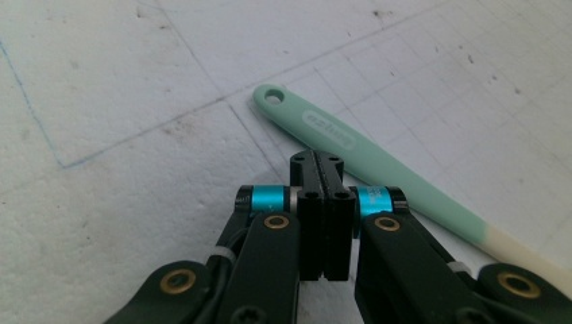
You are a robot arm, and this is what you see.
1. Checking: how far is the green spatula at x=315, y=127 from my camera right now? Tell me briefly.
Depth: 12.0 centimeters.
